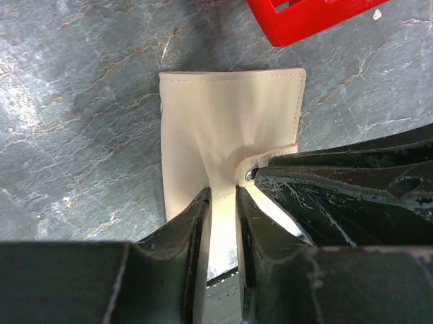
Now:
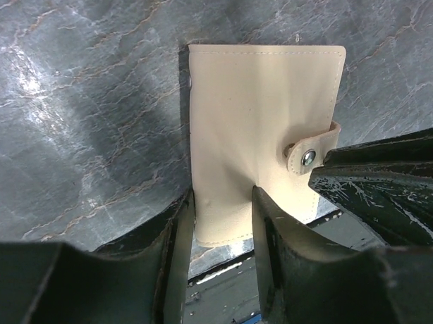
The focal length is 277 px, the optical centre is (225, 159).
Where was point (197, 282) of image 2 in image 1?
hidden
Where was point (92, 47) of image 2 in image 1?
[46, 105]
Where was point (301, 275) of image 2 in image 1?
on the gripper
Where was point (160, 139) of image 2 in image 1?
[116, 184]
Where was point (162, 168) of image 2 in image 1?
[119, 211]
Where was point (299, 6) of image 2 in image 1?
[252, 61]
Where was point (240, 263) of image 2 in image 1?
hidden
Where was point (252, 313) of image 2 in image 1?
out of view
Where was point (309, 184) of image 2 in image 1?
moved
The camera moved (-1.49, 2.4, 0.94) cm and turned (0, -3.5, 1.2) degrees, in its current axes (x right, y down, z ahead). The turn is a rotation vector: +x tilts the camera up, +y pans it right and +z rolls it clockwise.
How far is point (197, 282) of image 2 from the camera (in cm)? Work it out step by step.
In image 1: hidden, so can't triangulate
Depth by eye ≈ 17.7 cm
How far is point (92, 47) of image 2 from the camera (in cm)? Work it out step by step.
In image 1: (46, 105)
Lens distortion: small
Without the rotation = (46, 105) rotated by (0, 3.5, -1.2) degrees = (68, 110)
Disparity in y = 110 − 47 = 63 px
Pixels from centre = 110 − 159 = -49 px
Depth = (focal length × move down − pixels from centre × move ahead) ÷ disparity = (277 × 2.4 − (-49) × 0.94) ÷ 63 = (664.8 − (-46.06)) ÷ 63 = 710.86 ÷ 63 = 11.3 cm
